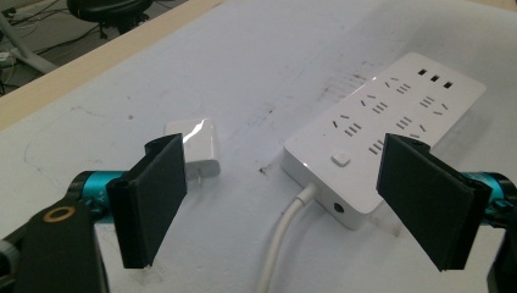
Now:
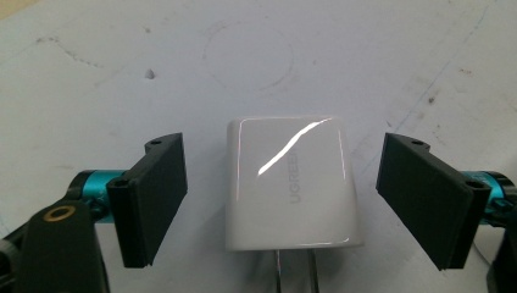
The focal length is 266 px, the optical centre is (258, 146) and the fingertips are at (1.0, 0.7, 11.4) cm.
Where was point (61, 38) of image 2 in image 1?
[84, 106]
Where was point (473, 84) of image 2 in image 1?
[293, 102]
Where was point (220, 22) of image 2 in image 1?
[166, 90]
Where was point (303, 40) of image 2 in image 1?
[208, 93]
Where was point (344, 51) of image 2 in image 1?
[228, 95]
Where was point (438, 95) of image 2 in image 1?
[274, 109]
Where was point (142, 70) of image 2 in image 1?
[126, 115]
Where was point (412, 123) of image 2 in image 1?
[260, 122]
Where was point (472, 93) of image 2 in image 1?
[291, 106]
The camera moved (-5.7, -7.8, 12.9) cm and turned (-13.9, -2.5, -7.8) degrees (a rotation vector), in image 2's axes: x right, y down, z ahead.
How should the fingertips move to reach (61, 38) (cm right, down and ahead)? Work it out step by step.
In image 1: (84, 106)
Lens distortion: small
Corrected for the turn = (84, 106) rotated by (13.9, 2.5, 7.8) degrees = (99, 14)
Disparity in x = 99 − 61 = 38 px
Pixels from centre = 99 − 258 = -159 px
Depth = (focal length × move right − pixels from centre × move ahead) ÷ disparity = (266 × (-5.7) − (-159) × 12.9) ÷ 38 = (-1516.2 − (-2051.1)) ÷ 38 = 534.9 ÷ 38 = 14.1 cm
Right of the camera = (x − centre x) × depth ÷ focal length = (61 − 258) × 14.1 ÷ 266 = -10.4 cm
Down from the camera = (y − centre y) × depth ÷ focal length = (38 − 146) × 14.1 ÷ 266 = -5.7 cm
From the fingertips = (right, down, depth) − fingertips = (-10.4, -5.7, 14.1) − (1.0, 0.7, 11.4) = (-11.4, -6.4, 2.7) cm
If I closed now, would that point be between the fingertips? no
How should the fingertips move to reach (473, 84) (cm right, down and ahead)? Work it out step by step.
In image 1: (293, 102)
Lens distortion: small
Corrected for the turn = (293, 102) rotated by (13.9, 2.5, 7.8) degrees = (319, 38)
Disparity in x = 319 − 473 = -154 px
Pixels from centre = 319 − 258 = 61 px
Depth = (focal length × move right − pixels from centre × move ahead) ÷ disparity = (266 × (-5.7) − 61 × 12.9) ÷ (-154) = (-1516.2 − 786.9) ÷ (-154) = -2303.1 ÷ (-154) = 15.0 cm
Right of the camera ≈ 12.3 cm
Down from the camera ≈ -3.5 cm
From the fingertips = (right, down, depth) − fingertips = (12.3, -3.5, 15.0) − (1.0, 0.7, 11.4) = (11.3, -4.2, 3.6) cm
If I closed now, would that point be between the fingertips? no
